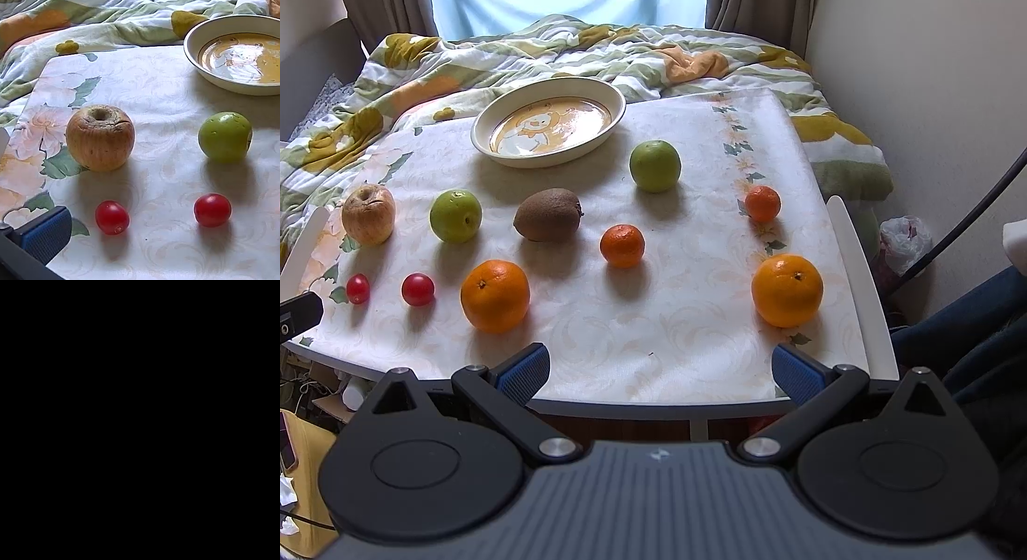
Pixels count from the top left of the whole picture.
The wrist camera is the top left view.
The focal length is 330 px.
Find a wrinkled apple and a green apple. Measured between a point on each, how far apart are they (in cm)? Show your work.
Wrinkled apple: at (101, 137), depth ≈ 30.3 cm
Green apple: at (225, 136), depth ≈ 31.3 cm
Offset in the image plane ≈ 11.8 cm
Depth offset = 31.3 - 30.3 = 1.0 cm
Distance = √(offset in the image plane² + depth offset²) = √(11.8² + 1.0²) = 11.8 cm
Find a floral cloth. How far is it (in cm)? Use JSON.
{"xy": [168, 100], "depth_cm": 41.9}
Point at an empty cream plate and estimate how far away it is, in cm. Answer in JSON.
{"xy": [254, 60], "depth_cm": 46.3}
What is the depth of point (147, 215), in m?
0.304
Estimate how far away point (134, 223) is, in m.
0.299
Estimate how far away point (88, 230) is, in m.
0.295
